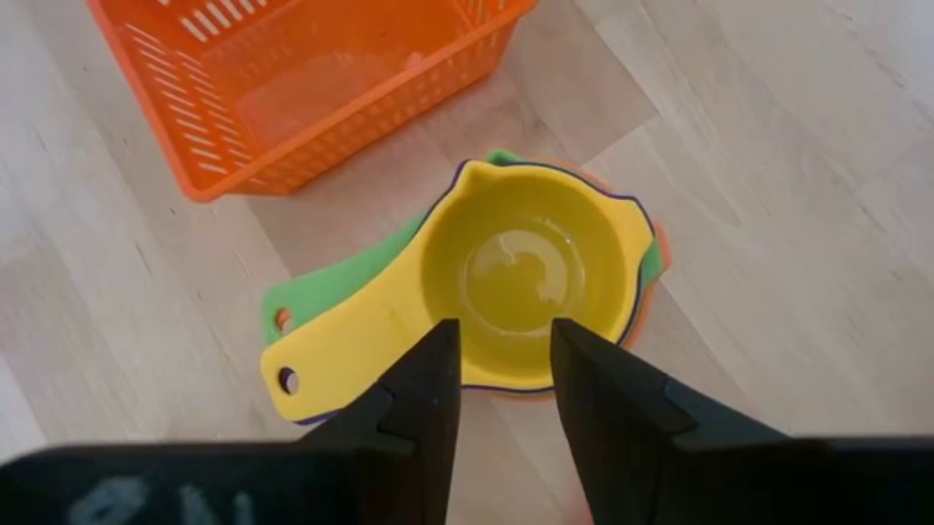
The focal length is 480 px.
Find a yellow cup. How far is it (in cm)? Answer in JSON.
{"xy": [526, 277], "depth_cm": 18.8}
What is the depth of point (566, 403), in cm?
9.4
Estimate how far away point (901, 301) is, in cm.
20.5
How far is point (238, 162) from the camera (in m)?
0.214
